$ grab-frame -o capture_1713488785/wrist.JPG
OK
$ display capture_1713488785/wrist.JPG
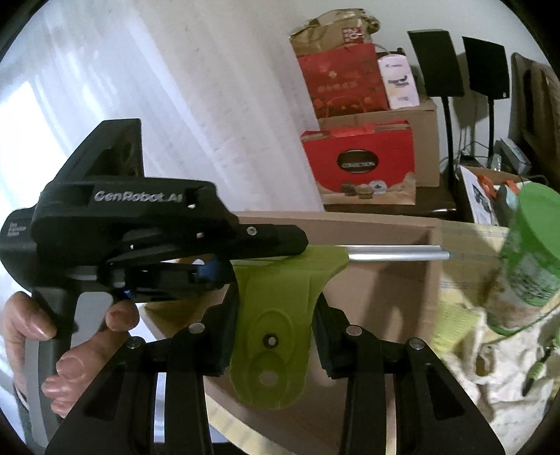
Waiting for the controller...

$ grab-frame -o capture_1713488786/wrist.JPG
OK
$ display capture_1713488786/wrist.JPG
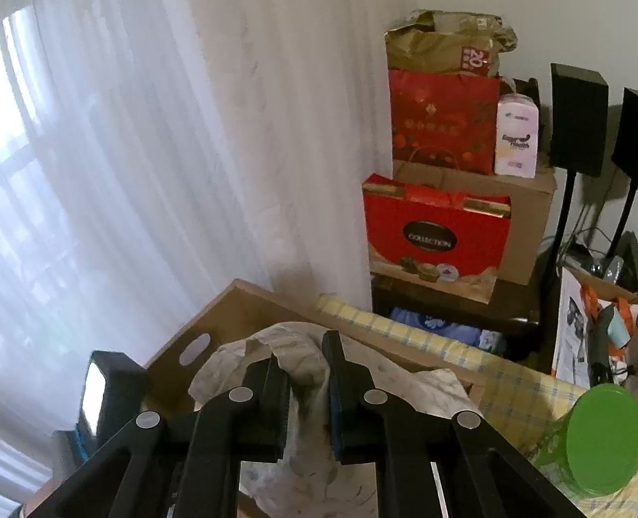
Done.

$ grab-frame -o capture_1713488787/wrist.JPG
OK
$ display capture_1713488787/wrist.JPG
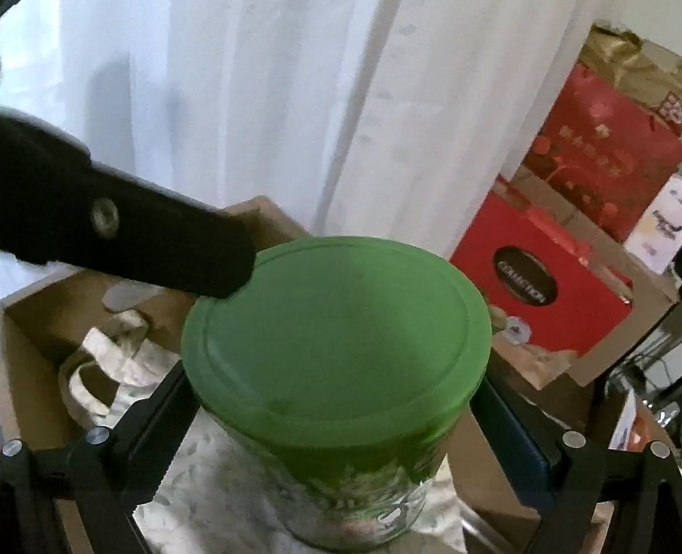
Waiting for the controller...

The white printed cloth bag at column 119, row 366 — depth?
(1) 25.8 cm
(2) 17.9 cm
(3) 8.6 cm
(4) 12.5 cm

2

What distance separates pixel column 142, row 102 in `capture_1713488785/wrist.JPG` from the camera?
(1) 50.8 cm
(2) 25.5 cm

2

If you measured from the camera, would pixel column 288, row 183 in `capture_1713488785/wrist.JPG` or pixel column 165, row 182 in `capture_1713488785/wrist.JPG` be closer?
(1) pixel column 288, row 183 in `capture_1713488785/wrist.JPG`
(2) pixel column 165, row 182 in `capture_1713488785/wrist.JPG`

2

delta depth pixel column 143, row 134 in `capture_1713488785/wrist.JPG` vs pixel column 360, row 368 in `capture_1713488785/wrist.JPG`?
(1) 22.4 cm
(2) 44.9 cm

1

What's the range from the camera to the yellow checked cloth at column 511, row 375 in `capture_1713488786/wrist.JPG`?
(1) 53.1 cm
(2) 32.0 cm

2

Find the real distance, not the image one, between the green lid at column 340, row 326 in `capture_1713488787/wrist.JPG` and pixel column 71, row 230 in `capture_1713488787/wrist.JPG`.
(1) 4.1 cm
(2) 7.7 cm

2

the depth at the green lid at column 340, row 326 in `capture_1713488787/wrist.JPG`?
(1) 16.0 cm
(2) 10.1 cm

2

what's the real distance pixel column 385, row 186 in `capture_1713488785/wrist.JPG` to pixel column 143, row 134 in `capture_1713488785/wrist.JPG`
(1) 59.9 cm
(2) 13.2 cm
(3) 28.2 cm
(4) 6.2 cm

1

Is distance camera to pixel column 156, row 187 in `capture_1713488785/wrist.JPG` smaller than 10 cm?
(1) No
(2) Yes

2

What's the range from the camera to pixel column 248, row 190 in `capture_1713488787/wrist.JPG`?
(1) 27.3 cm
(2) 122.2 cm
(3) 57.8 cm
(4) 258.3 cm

1

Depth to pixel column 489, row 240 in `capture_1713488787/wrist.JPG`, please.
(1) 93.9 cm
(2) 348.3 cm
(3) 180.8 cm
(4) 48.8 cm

4

